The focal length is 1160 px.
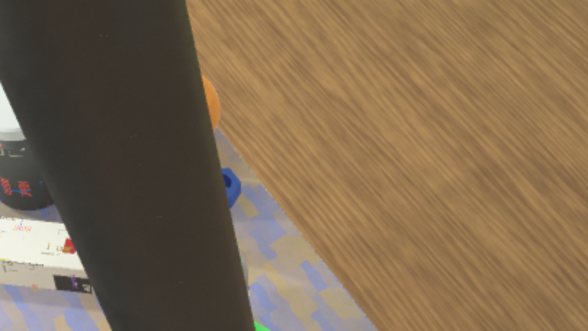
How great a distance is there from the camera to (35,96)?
14.79 inches

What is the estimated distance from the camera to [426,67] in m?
2.095

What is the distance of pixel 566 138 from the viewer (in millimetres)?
2000

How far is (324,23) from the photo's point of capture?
215.6 centimetres

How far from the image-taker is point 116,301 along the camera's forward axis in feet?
1.617

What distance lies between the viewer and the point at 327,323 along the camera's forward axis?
3.109 feet

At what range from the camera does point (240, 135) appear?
77.94 inches
